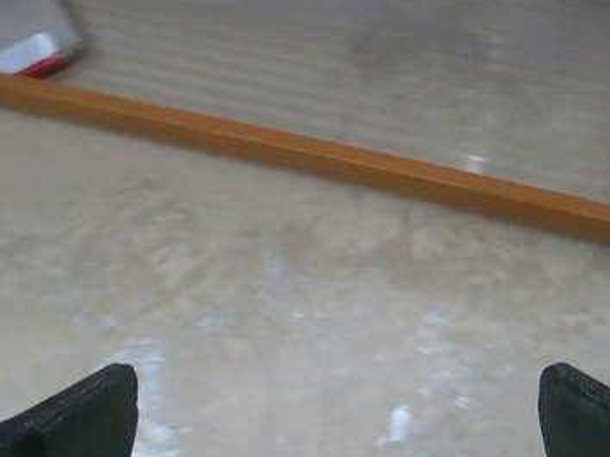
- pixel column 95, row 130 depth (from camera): 38.5 centimeters
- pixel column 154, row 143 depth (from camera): 37.6 centimeters
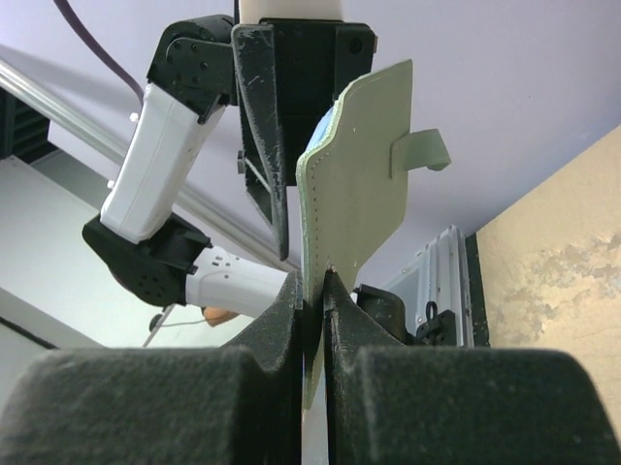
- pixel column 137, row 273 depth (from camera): 42.1 centimeters
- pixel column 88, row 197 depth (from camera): 316.6 centimeters
